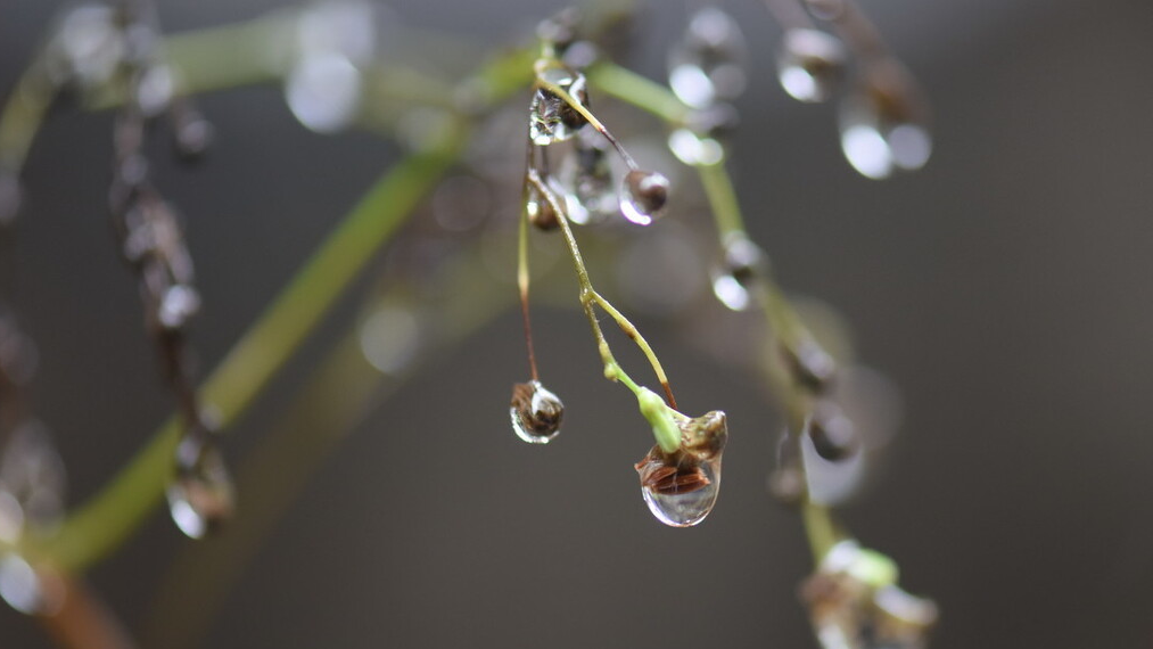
(1) depth of the thin stem at pixel column 257, row 354
Solution: 0.06 metres
(2) Depth to the dried seed pod at pixel column 866, row 618, please.
Solution: 0.05 metres
